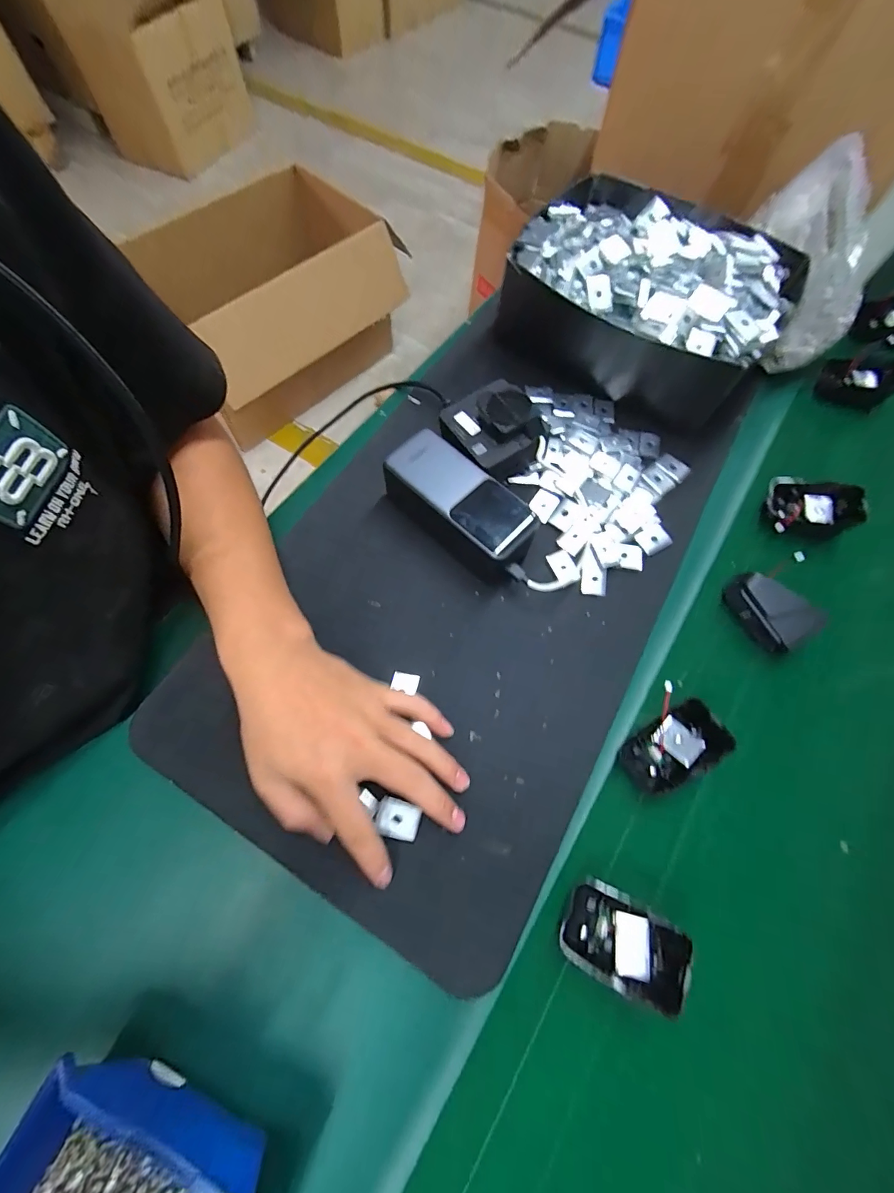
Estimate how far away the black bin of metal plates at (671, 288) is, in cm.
42.8
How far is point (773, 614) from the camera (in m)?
0.330
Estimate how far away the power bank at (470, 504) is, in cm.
35.6
